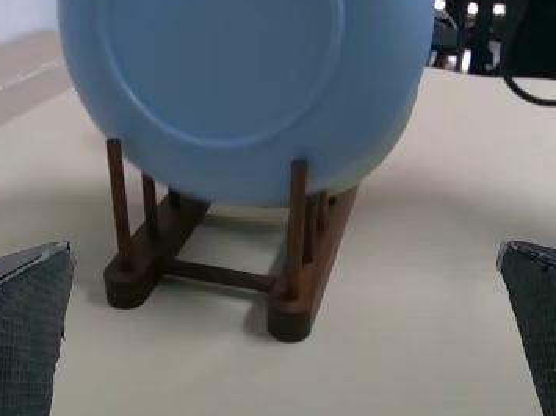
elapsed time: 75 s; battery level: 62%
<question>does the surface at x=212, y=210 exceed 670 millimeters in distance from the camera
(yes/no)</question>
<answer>No.</answer>
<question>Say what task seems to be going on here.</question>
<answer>A gripper seems to be placing a plate in a small holder or taking one out.</answer>
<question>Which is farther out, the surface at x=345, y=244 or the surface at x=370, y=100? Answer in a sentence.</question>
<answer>Comparing how far the surface at x=345, y=244 and the surface at x=370, y=100 are from the camera, the farther is the surface at x=345, y=244.</answer>
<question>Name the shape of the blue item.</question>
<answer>round</answer>
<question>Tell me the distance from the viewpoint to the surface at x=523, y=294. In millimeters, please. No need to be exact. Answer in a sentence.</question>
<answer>The camera sees the surface at x=523, y=294 at a depth of 99 millimeters.</answer>
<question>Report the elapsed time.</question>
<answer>The elapsed time is 75 seconds.</answer>
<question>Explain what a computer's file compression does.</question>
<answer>It encodes a file's data so that it takes up less storage space.</answer>
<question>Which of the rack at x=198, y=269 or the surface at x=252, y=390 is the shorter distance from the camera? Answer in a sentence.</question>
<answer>Measured from the camera, the closer of the rack at x=198, y=269 and the surface at x=252, y=390 is the surface at x=252, y=390.</answer>
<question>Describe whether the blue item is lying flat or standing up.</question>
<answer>standing upright</answer>
